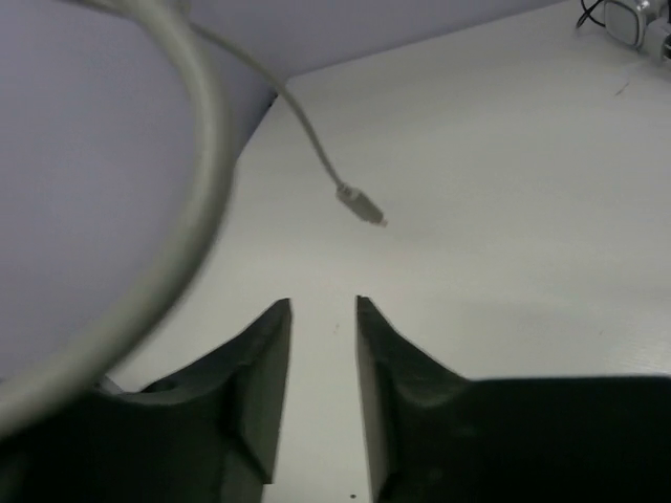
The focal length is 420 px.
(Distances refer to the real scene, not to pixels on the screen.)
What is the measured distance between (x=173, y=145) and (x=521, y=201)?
65.5 cm

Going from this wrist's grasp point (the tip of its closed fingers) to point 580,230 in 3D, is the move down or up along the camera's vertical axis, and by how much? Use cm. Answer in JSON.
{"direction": "up", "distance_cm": 4.1}

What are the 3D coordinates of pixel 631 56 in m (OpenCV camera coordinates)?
(0.310, -0.209, 0.431)

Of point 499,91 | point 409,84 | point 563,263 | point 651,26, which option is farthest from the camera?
point 409,84

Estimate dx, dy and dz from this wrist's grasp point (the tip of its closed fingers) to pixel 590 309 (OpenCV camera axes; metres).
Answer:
(0.204, 0.024, 0.173)

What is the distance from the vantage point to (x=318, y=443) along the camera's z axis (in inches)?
15.43

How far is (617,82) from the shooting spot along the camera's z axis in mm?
423

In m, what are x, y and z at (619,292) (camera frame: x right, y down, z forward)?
(0.218, 0.030, 0.317)

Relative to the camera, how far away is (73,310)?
0.699 meters

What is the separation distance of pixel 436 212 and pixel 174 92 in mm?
600

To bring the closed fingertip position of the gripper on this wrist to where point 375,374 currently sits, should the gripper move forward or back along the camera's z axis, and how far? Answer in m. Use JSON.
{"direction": "back", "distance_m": 0.066}

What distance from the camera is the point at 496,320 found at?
36.1 cm

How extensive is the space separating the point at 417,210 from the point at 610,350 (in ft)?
0.804

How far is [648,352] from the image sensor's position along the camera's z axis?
28.6 cm

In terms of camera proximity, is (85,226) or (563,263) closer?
(563,263)

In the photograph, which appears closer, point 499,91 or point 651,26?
point 651,26

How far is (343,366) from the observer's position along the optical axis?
0.425 metres

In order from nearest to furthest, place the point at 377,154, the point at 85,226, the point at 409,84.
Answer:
the point at 377,154 < the point at 409,84 < the point at 85,226

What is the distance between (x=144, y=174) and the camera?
765mm

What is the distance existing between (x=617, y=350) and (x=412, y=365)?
0.285 meters

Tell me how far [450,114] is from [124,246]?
59.9 cm

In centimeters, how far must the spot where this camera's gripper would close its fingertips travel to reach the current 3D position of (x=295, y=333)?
34.9

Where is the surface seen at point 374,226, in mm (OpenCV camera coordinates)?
(46, -34, 509)

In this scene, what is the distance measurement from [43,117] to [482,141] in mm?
661

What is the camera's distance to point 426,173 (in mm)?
509

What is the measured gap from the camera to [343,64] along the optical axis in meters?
0.799

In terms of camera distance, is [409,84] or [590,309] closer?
[590,309]
